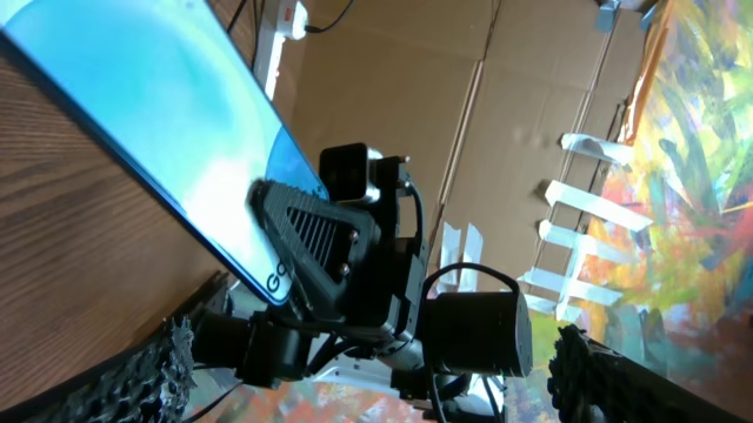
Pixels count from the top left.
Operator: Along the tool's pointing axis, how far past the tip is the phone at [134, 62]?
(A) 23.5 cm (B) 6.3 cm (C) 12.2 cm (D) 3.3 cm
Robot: (B)
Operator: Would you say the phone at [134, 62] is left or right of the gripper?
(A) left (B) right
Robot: (A)
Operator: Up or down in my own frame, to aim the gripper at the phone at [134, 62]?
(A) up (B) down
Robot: (A)
